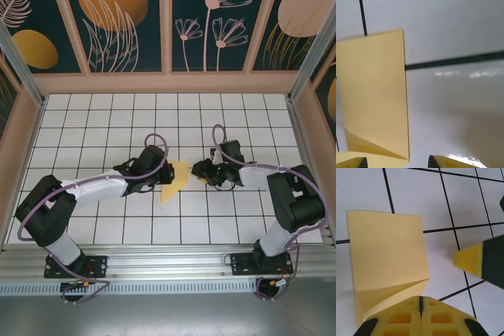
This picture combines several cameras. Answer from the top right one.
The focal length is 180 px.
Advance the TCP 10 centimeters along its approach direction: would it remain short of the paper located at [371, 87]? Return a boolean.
False
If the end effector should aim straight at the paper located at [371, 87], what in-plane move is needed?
2.1 centimeters to the left / 1.3 centimeters up
